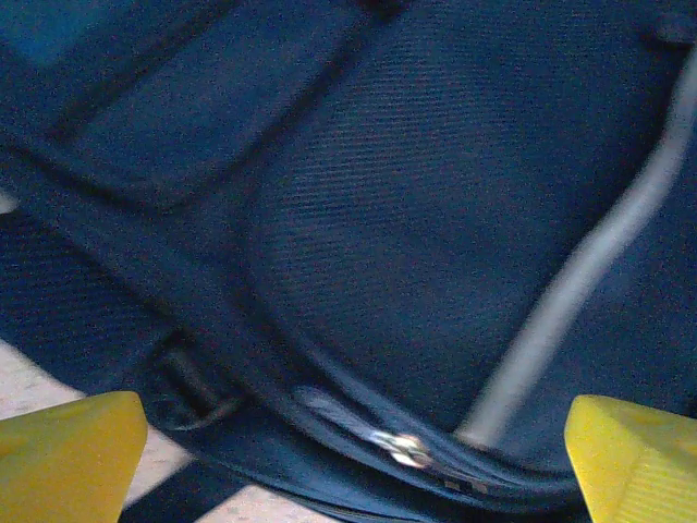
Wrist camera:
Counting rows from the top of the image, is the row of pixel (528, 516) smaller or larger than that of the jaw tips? larger
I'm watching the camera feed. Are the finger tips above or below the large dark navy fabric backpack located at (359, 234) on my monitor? below
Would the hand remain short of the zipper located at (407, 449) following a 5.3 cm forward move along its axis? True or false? false
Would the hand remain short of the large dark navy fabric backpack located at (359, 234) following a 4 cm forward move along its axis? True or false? true
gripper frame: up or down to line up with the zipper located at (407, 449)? down
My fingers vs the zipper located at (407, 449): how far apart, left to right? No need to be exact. right by 2 cm
